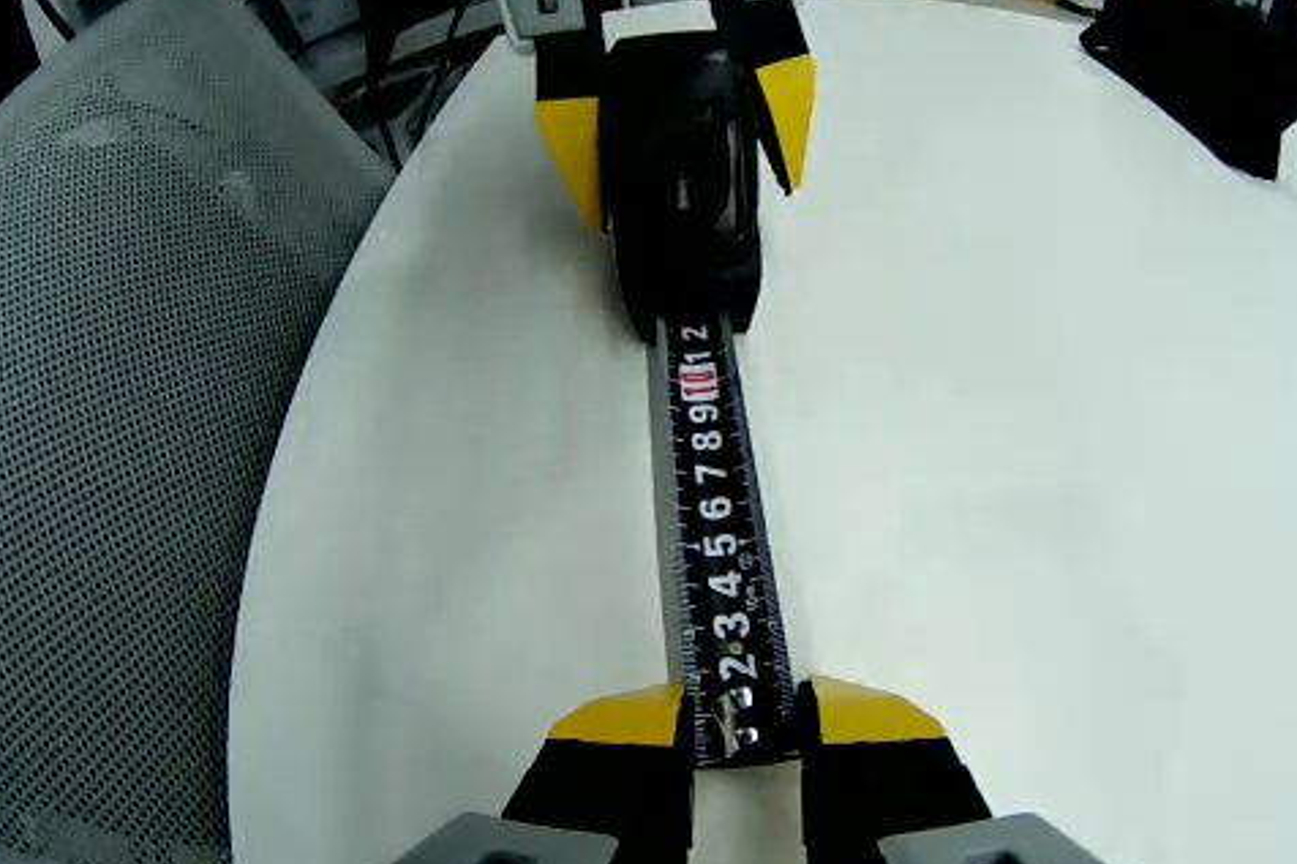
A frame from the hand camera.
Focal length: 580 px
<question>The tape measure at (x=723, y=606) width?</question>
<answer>The width across the tape measure at (x=723, y=606) works out to 1.0 in.</answer>
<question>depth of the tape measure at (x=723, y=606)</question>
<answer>The estimated depth of the tape measure at (x=723, y=606) from the camera is 5.0 in.</answer>
